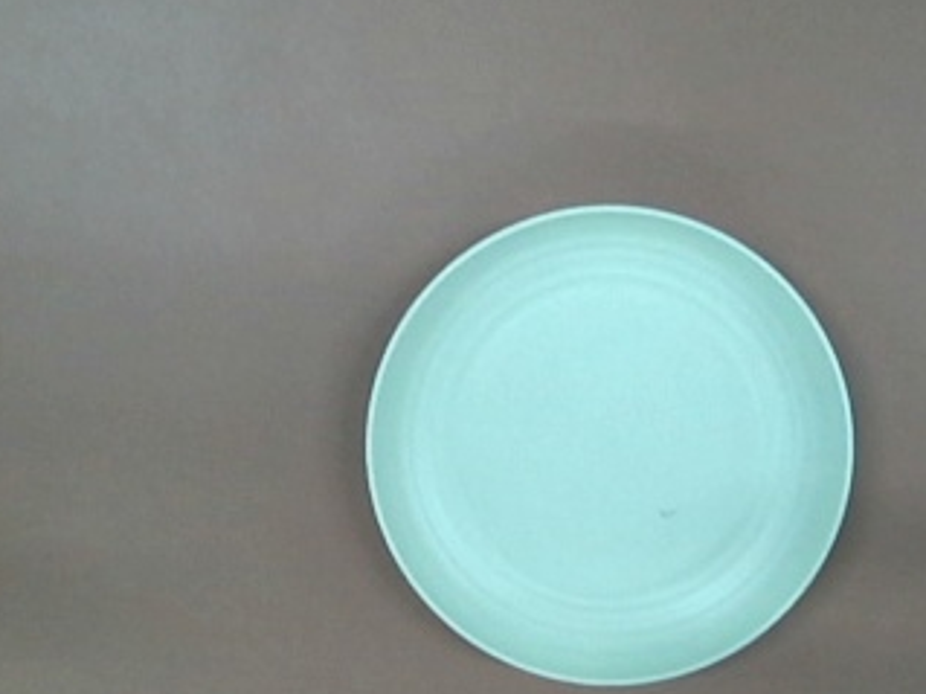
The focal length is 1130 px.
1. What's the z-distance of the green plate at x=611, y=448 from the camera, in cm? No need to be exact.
55cm
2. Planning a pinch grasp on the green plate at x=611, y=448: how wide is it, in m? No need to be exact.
0.23m
